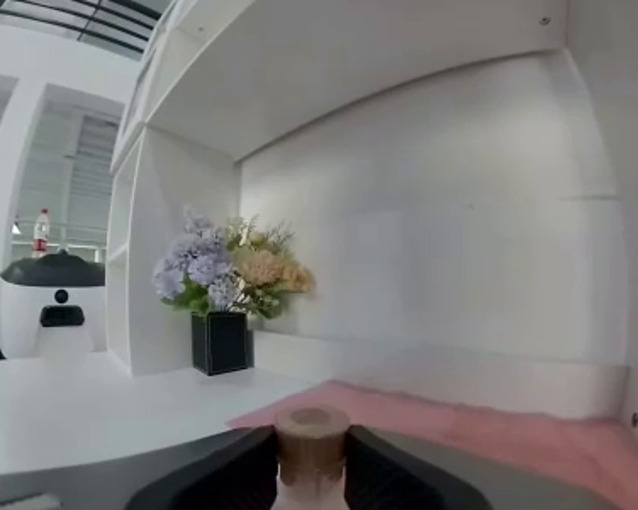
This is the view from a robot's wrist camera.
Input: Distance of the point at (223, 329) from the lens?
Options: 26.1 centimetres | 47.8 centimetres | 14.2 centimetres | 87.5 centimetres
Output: 47.8 centimetres
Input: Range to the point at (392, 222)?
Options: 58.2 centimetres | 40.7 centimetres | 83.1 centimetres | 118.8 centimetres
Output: 40.7 centimetres
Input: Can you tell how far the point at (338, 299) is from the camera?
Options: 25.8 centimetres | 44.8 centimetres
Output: 44.8 centimetres
